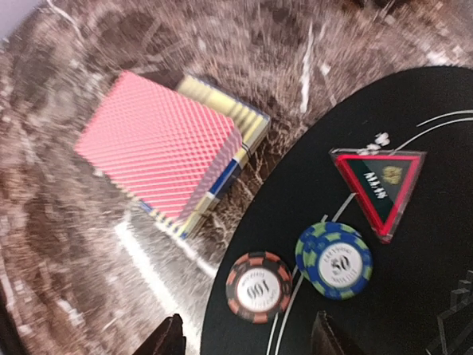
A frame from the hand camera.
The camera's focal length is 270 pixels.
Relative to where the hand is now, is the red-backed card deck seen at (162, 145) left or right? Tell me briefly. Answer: Pretty sure it's left.
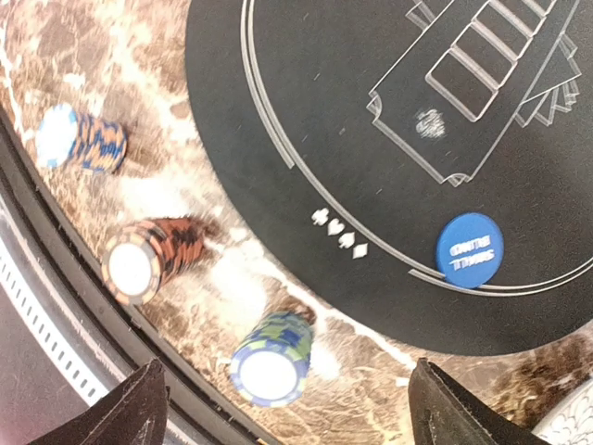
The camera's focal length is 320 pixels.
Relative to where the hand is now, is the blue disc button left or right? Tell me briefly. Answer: Pretty sure it's right.
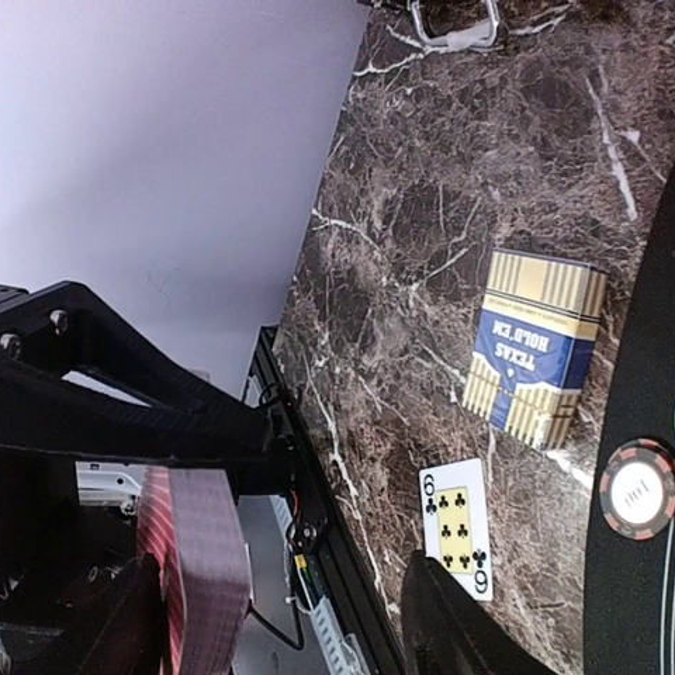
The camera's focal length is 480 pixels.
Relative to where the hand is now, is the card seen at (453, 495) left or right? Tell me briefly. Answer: Pretty sure it's right.
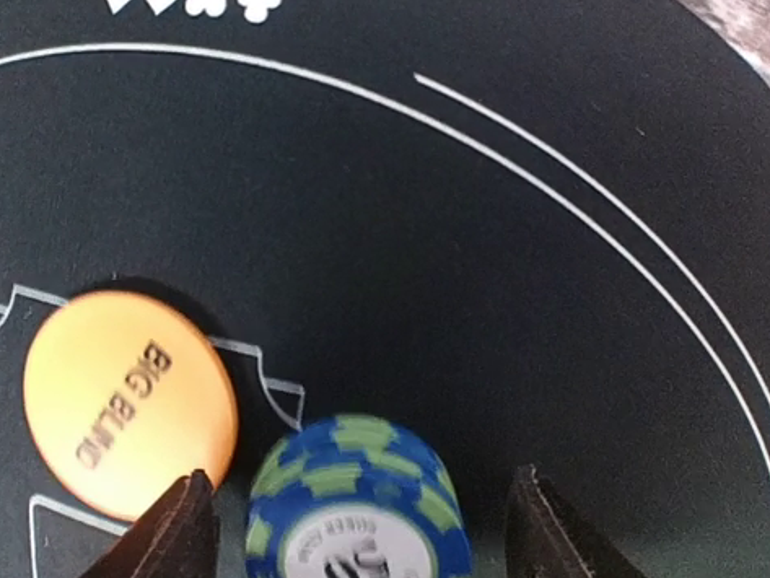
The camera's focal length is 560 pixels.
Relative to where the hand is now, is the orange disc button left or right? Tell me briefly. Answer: Pretty sure it's left.
